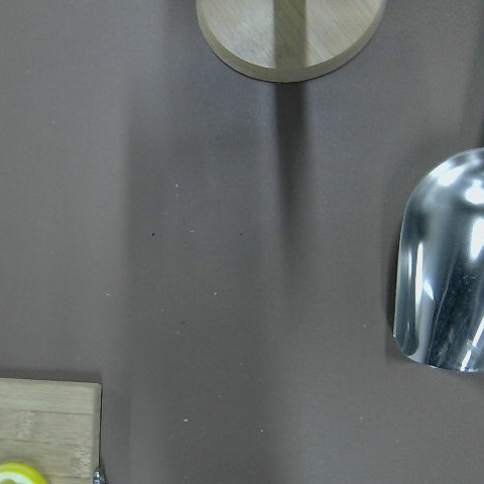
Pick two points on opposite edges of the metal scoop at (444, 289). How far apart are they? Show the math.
Physical span: about 13.8 cm
Edge pixels: (444, 161), (444, 368)
Span in the image = 368 - 161 = 207 px
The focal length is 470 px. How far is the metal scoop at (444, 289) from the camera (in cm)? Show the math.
Distance = focal length * physical span / span in the image = 470 * 13.8 / 207 = 31.3 cm
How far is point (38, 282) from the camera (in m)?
0.385
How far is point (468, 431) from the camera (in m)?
0.316
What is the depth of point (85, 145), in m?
0.396
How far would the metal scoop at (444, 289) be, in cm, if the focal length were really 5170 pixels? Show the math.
Distance = focal length * physical span / span in the image = 5170 * 13.8 / 207 = 344.7 cm
